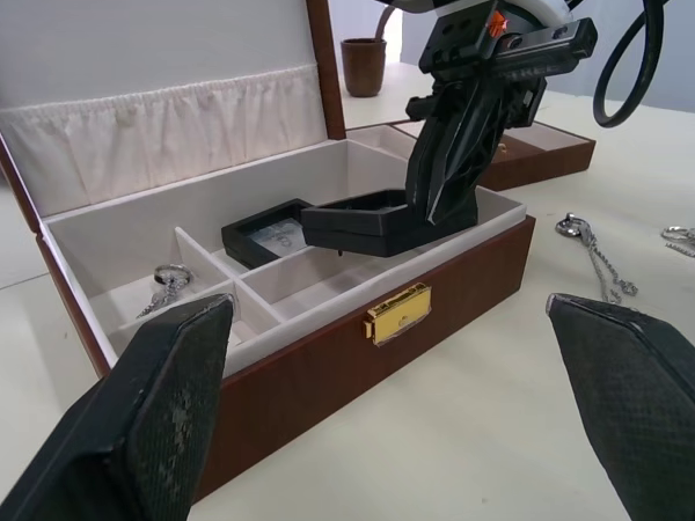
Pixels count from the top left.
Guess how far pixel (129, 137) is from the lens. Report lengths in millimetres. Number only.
286

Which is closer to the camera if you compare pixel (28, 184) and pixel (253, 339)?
pixel (253, 339)

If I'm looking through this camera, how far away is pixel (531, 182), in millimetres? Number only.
427

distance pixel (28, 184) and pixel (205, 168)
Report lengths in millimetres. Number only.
106

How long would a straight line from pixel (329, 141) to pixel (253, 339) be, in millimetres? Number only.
245

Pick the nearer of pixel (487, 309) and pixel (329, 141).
pixel (487, 309)

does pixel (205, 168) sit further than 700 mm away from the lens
no

